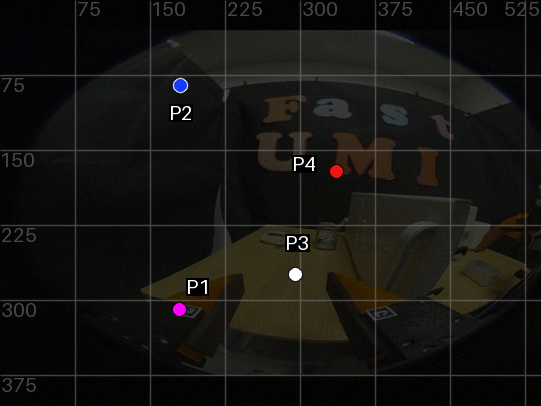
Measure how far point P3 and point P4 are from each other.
0.698 metres
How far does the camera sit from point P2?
0.705 metres
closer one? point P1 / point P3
point P1
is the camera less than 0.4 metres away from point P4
no
